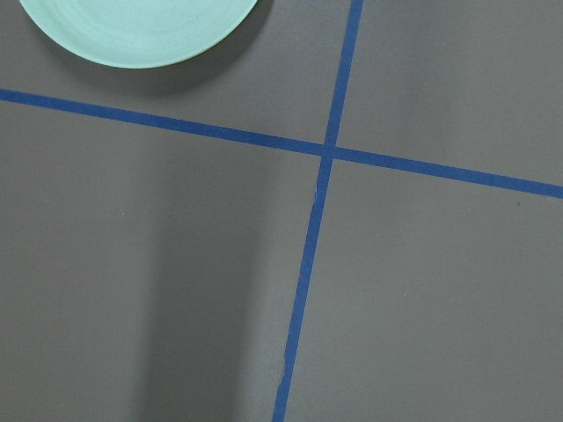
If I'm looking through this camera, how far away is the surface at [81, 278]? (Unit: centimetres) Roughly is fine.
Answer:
Relative to the camera, the surface at [81, 278] sits at a depth of 36 cm.
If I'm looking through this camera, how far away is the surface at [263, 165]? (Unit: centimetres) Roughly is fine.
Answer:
Relative to the camera, the surface at [263, 165] sits at a depth of 35 cm.
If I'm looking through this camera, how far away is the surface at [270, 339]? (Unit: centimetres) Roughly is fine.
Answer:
Relative to the camera, the surface at [270, 339] sits at a depth of 36 cm.
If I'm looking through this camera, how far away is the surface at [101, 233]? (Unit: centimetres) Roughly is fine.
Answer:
Relative to the camera, the surface at [101, 233] sits at a depth of 36 cm.
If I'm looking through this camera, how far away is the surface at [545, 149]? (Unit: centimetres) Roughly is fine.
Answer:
Relative to the camera, the surface at [545, 149] sits at a depth of 34 cm.
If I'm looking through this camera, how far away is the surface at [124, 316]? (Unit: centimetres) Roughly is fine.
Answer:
Relative to the camera, the surface at [124, 316] sits at a depth of 36 cm.
